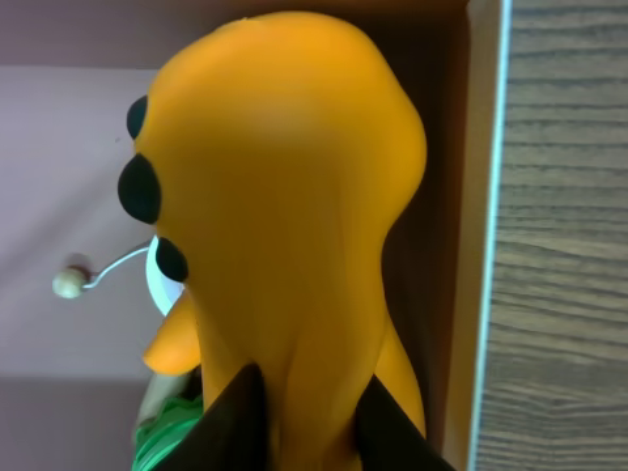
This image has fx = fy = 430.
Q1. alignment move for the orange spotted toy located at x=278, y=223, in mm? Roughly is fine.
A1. 4 mm left and 42 mm up to line up with the orange spotted toy located at x=278, y=223.

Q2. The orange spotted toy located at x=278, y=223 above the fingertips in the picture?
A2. Yes.

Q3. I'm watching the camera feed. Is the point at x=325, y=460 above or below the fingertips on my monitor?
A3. In the photo, the point at x=325, y=460 is below the fingertips.

